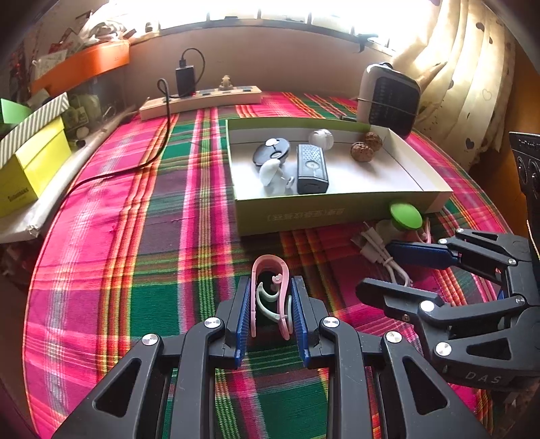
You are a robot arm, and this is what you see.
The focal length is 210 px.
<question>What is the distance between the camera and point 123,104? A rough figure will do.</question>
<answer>about 393 mm</answer>
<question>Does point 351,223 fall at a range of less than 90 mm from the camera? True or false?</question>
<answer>false</answer>
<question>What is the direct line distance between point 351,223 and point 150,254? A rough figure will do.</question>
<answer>about 163 mm</answer>
